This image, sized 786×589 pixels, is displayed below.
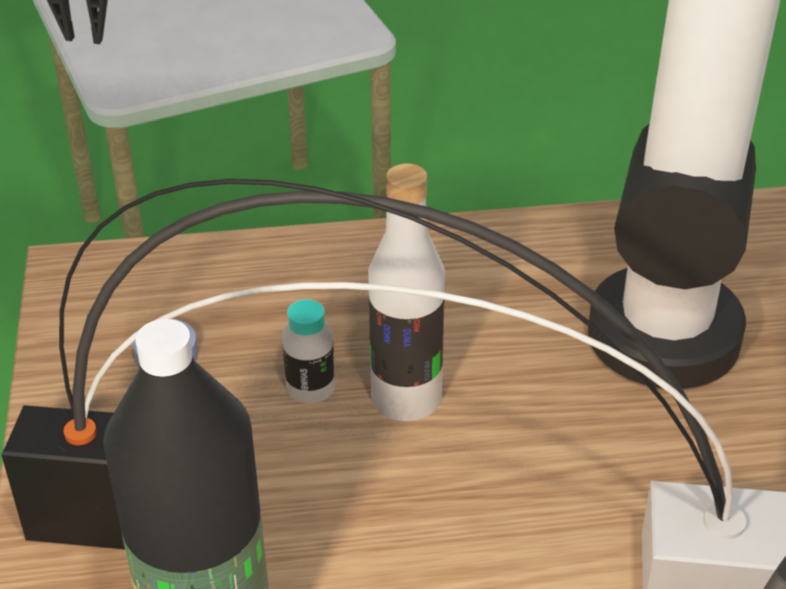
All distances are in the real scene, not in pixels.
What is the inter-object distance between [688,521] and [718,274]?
21.2 centimetres

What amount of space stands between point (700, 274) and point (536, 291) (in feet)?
0.685

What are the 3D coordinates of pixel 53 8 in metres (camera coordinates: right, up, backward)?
(-0.285, 0.240, -1.161)

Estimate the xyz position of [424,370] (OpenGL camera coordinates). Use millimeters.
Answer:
(25, -62, -1119)

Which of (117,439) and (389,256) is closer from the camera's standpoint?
(117,439)

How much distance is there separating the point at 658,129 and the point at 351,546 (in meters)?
0.396

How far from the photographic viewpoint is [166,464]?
0.791 m

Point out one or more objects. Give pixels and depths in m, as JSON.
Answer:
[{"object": "bottle", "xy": [406, 316], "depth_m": 1.075}]

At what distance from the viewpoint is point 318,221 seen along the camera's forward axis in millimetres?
2366

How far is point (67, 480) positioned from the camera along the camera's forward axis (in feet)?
3.297

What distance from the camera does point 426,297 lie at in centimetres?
106.8

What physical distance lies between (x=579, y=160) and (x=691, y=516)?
155.9 cm

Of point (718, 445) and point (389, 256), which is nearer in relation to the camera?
point (718, 445)

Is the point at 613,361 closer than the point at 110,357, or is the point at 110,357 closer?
the point at 110,357

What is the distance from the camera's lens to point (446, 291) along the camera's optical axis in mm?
1276

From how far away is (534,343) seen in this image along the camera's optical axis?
122.3 centimetres

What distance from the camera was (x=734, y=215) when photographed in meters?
1.056

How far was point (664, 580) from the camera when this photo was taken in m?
0.981
